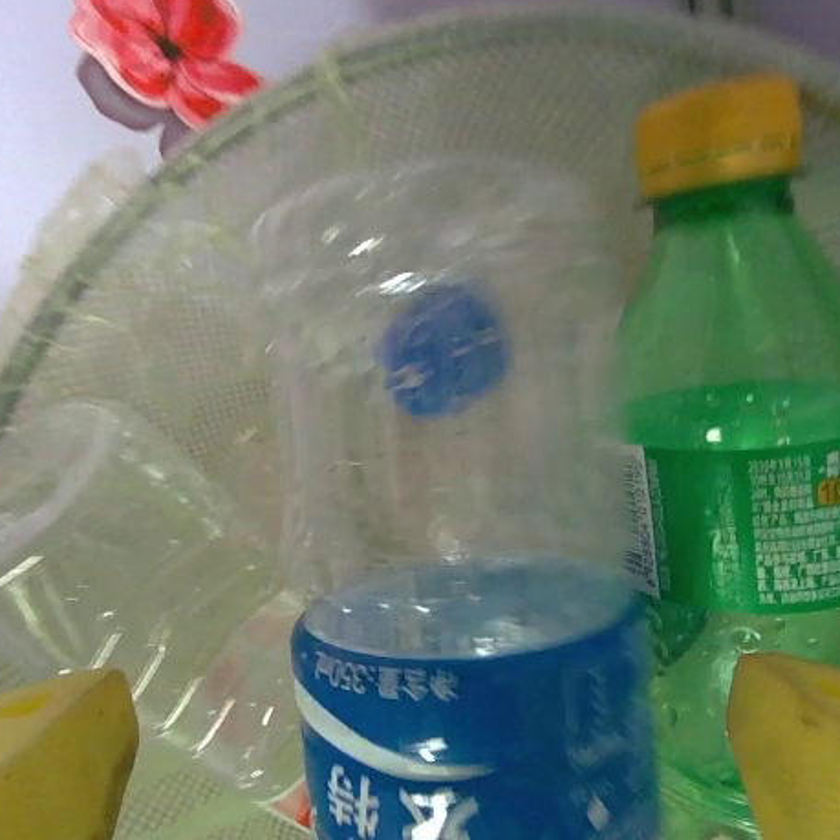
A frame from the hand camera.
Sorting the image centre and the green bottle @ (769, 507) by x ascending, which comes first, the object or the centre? the centre
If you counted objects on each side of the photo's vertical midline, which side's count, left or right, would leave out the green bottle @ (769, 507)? left
